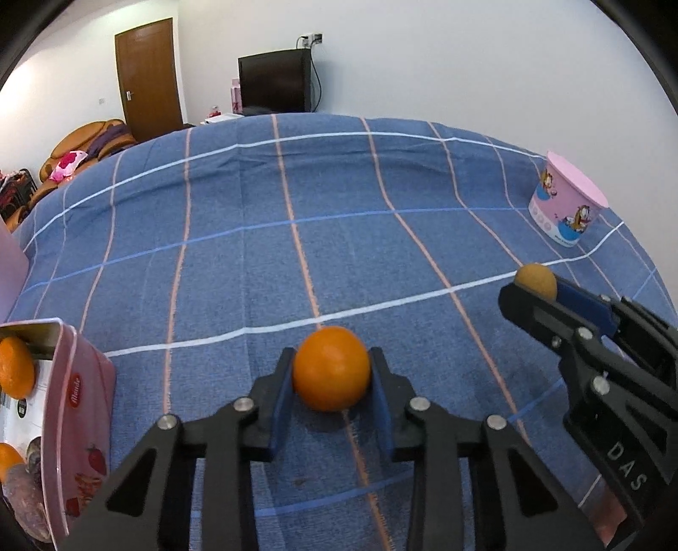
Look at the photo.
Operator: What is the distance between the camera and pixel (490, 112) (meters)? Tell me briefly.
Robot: The depth of pixel (490, 112) is 0.67 meters.
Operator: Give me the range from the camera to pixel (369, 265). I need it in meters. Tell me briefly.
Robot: The camera sees pixel (369, 265) at a depth of 0.17 meters.
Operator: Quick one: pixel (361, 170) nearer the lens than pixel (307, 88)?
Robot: yes
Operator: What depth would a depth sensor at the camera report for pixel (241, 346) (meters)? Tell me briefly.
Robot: The z-distance from the camera to pixel (241, 346) is 0.13 meters.
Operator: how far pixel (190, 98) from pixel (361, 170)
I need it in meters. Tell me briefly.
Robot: The segment joining pixel (190, 98) and pixel (361, 170) has a length of 3.91 meters.
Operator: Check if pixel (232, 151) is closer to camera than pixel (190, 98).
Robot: yes
